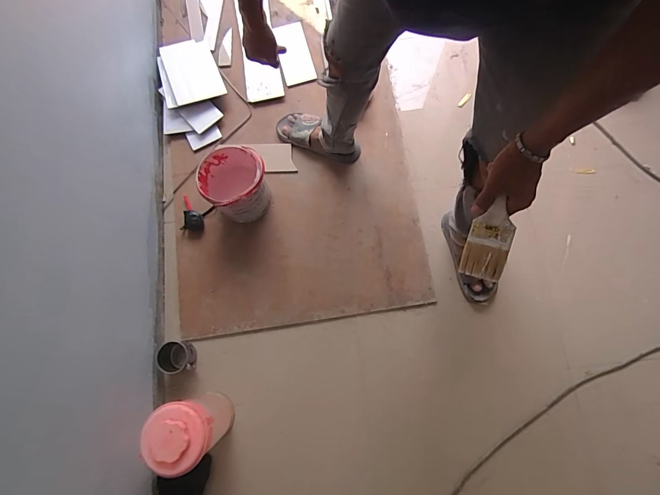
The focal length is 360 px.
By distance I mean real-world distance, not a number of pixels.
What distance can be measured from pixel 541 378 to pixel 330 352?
63.0 cm

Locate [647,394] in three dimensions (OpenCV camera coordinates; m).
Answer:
(0.926, 0.429, 1.049)

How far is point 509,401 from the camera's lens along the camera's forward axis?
1.06m

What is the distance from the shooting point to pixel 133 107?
1072 millimetres

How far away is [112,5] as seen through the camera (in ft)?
3.50

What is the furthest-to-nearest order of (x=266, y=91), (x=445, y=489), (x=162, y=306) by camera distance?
(x=266, y=91)
(x=162, y=306)
(x=445, y=489)

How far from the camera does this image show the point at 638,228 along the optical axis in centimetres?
114.9

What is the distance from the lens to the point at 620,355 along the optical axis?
1082 mm

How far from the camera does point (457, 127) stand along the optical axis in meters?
1.23

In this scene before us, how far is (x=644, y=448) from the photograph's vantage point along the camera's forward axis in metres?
1.00

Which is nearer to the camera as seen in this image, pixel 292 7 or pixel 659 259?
pixel 659 259

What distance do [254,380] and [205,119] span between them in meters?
0.87

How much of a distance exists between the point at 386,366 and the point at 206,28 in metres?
1.31

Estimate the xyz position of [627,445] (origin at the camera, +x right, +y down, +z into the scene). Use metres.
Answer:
(0.835, 0.557, 1.009)

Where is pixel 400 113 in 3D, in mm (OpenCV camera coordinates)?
(245, -467, 1249)

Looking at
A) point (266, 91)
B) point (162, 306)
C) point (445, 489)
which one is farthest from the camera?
point (266, 91)

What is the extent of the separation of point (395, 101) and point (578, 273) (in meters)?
0.82

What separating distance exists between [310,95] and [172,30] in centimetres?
55.7

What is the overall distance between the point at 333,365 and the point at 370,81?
798 millimetres

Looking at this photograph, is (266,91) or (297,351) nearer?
(297,351)

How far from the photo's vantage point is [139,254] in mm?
1015

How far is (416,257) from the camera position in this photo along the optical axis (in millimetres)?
1129

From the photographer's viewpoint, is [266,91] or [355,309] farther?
[266,91]
